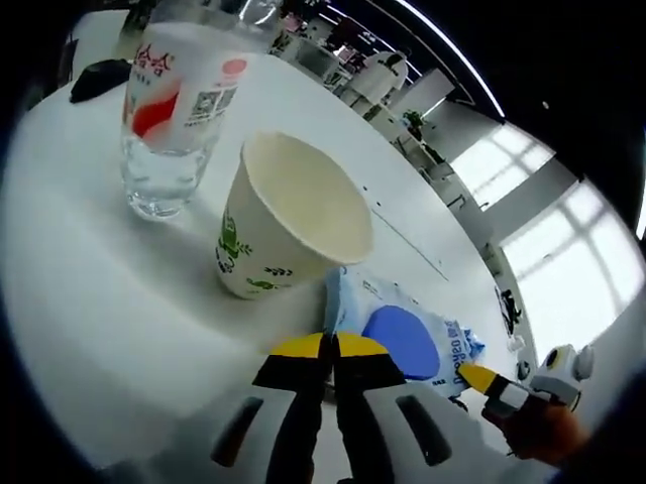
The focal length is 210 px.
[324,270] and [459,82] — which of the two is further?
[459,82]

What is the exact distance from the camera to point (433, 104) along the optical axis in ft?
13.201

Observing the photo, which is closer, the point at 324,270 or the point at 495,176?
the point at 324,270

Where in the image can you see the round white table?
(91, 303)

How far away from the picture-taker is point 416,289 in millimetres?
275

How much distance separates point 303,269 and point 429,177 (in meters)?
3.002

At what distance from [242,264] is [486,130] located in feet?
16.370

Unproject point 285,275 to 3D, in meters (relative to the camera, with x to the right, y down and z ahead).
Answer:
(-0.019, 0.014, 0.087)

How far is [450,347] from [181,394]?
10.65 inches

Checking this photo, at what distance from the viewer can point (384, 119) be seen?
2391 mm

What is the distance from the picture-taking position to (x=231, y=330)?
0.108 m

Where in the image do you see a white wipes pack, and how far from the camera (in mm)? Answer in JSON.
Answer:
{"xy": [404, 341], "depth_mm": 158}

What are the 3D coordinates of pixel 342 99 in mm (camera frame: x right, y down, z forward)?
(145, -1628, 2052)

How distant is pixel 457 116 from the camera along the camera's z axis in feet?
13.064

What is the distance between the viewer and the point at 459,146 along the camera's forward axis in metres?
3.569

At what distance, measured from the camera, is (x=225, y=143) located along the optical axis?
182 mm

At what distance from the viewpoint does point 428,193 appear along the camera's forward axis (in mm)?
724

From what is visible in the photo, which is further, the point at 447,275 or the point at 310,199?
the point at 447,275

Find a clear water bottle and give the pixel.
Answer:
[172, 111]

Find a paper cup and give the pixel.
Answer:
(290,228)

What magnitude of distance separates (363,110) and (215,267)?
8.349 ft
